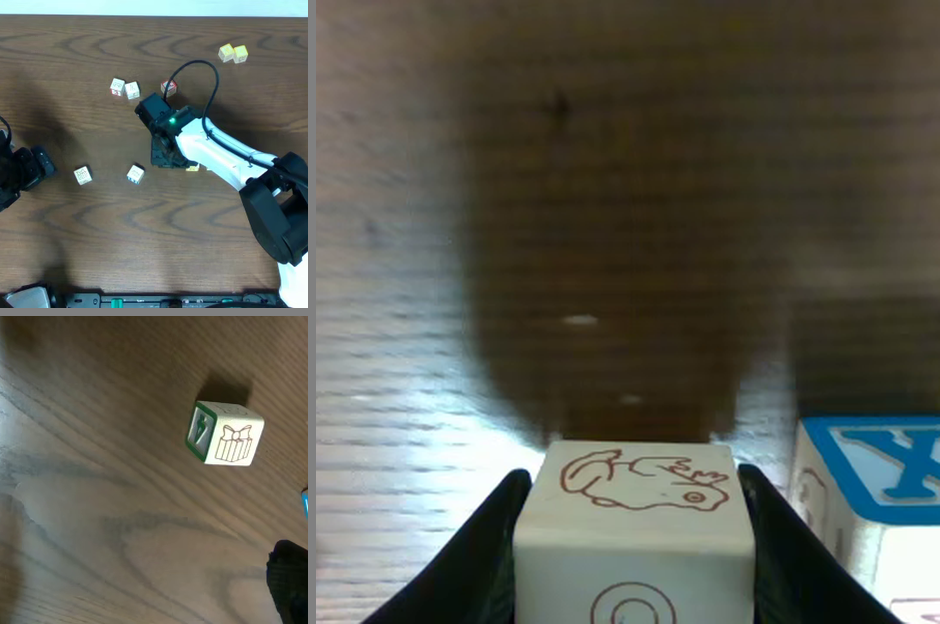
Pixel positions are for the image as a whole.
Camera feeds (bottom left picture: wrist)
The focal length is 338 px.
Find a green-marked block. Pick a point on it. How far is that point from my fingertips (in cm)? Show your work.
Where the fingertips would meet: at (103, 557), depth ≈ 9.5 cm
Green-marked block: at (226, 433), depth ≈ 18.5 cm
Ahead = object depth − fingertip depth = 18.5 − 9.5 = 9.0 cm
Right of the fingertips ≈ 6.7 cm
Down from the fingertips ≈ -3.6 cm
Straight-line distance = √(ahead² + right² + down²) = √(9.0² + 6.7² + (-3.6)²) = 11.8 cm
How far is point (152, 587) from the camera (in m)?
0.261
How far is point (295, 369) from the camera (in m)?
0.213
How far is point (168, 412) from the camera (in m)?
0.206
